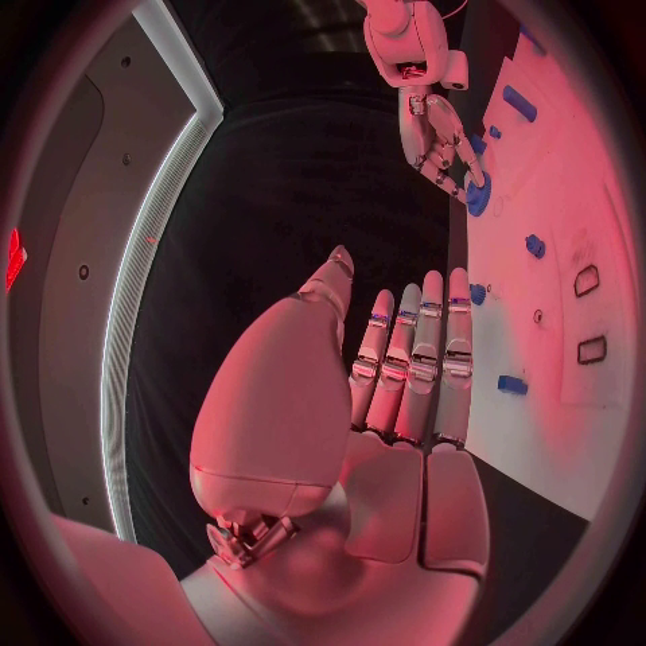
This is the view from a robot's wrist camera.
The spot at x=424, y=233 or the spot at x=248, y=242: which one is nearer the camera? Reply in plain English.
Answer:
The spot at x=424, y=233, it seems.
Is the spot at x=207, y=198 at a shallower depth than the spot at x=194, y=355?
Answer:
No.
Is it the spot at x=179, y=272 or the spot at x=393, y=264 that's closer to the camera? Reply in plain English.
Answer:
The spot at x=393, y=264, I think.
